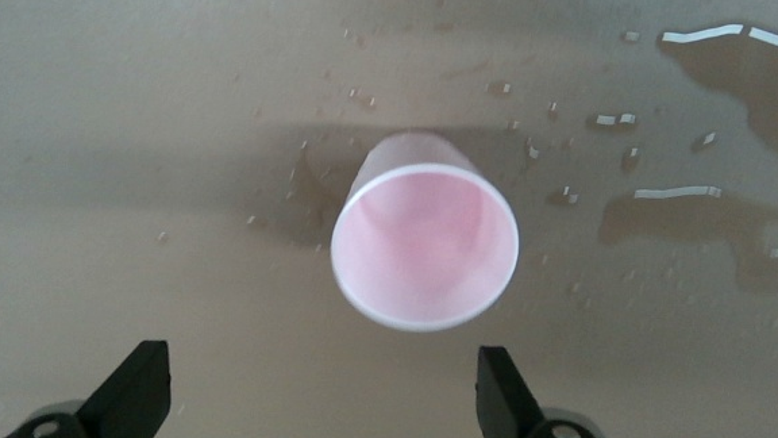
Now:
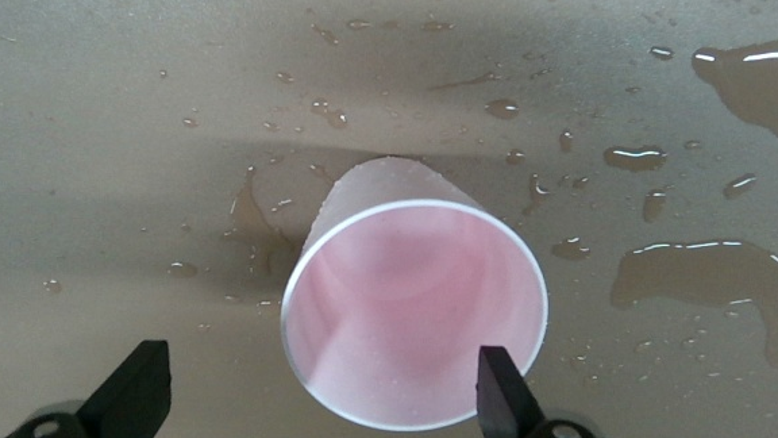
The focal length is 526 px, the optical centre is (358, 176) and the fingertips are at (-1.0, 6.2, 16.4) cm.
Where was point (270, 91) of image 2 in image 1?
[316, 85]
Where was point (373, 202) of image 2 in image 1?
[393, 168]
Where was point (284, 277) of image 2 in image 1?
[333, 227]
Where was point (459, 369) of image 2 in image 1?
[462, 289]
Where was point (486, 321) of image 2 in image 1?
[483, 254]
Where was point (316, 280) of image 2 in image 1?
[355, 225]
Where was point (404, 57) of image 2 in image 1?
[419, 54]
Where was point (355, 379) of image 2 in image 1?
[386, 293]
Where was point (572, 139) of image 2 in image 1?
[558, 111]
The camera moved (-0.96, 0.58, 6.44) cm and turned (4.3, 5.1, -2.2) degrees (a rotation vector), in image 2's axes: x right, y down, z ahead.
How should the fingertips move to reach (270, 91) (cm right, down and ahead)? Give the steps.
In image 1: (316, 85)
Lens distortion: small
Without the rotation = (316, 85) rotated by (-4.3, -5.1, 2.2) degrees = (272, 122)
Parallax in y = 122 − 91 = 31 px
Pixels from centre = 122 − 176 = -54 px
Depth = (focal length × move down − pixels from centre × move ahead) / parallax = (526 × 0.58 − (-54) × 6.44) / 31 = (305.08 − (-347.76)) / 31 = 652.84 / 31 = 21.1 cm
Right of the camera = (x − centre x) × depth / focal length = (270 − 358) × 21.1 / 526 = -3.5 cm
Down from the camera = (y − centre y) × depth / focal length = (91 − 176) × 21.1 / 526 = -3.4 cm
Offset = (right, down, depth) − fingertips = (-3.5, -3.4, 21.1) − (-1.0, 6.2, 16.4) = (-2.5, -9.6, 4.7) cm
Would the fingertips close on that exact spot? no
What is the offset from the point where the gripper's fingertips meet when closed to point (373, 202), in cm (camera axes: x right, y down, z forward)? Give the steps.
In image 1: (393, 168)
Lens distortion: small
Without the rotation = (393, 168) rotated by (-4.3, -5.1, 2.2) degrees = (346, 208)
Parallax in x = 346 − 373 = -27 px
Pixels from centre = 346 − 358 = -12 px
Depth = (focal length × move right − pixels from centre × move ahead) / parallax = (526 × (-0.96) − (-12) × 6.44) / (-27) = (-504.96 − (-77.28)) / (-27) = -427.68 / (-27) = 15.8 cm
Right of the camera = (x − centre x) × depth / focal length = (373 − 358) × 15.8 / 526 = 0.5 cm
Down from the camera = (y − centre y) × depth / focal length = (202 − 176) × 15.8 / 526 = 0.8 cm
Offset = (right, down, depth) − fingertips = (0.5, 0.8, 15.8) − (-1.0, 6.2, 16.4) = (1.5, -5.4, -0.6) cm
Would the fingertips close on that exact spot? no
